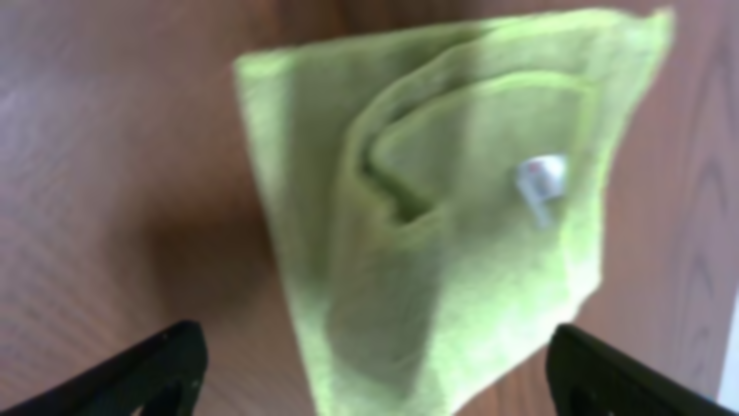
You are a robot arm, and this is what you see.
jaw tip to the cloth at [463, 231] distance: 6.5 cm
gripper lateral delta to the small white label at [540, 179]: 7.0 cm to the right
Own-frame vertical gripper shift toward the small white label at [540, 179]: up
